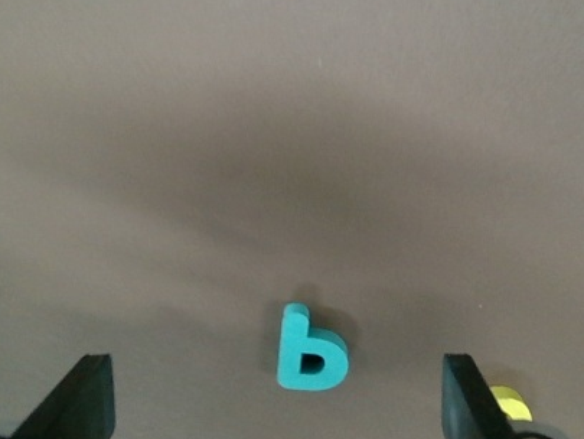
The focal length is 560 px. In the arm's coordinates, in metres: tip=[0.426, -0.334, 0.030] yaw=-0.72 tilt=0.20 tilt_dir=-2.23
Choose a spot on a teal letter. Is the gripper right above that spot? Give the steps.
Teal letter: at (312, 354)
Spot straight below the gripper: (284, 297)
Gap right in the image ≈ 0.009 m
Gap up in the image ≈ -0.025 m
Image right, in the arm's axes = (cos(yaw), sin(yaw)) = (cos(-0.72), sin(-0.72)) = (0.752, -0.659)
Image up, in the arm's axes = (-sin(yaw), cos(yaw)) = (0.659, 0.752)
Move = gap right × image right + gap up × image up = 0.009 × (0.752, -0.659) + (-0.025) × (0.659, 0.752) = (-0.010, -0.025) m
New position = tip + move = (0.426, -0.334) + (-0.010, -0.025) = (0.416, -0.359) m
Length of the move = √((-0.010)² + (-0.025)²) = 0.027 m
Lined up (within 0.02 m)? 0.027 ≥ 0.02, so no
